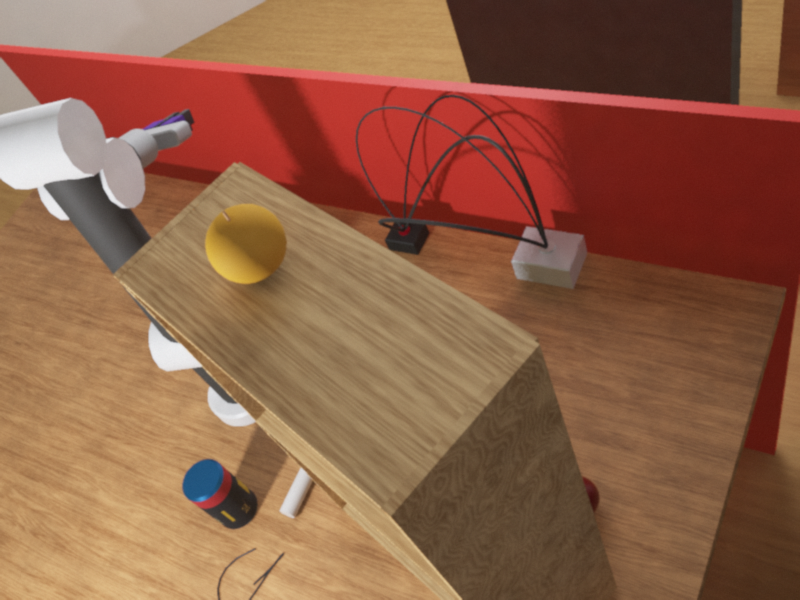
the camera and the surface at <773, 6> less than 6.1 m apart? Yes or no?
Yes.
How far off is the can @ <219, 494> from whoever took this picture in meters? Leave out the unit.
1.16
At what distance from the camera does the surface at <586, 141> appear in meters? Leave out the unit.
1.21
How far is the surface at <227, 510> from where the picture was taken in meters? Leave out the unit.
1.19
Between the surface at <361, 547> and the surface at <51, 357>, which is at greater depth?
surface at <51, 357>
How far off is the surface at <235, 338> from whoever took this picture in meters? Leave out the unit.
0.66
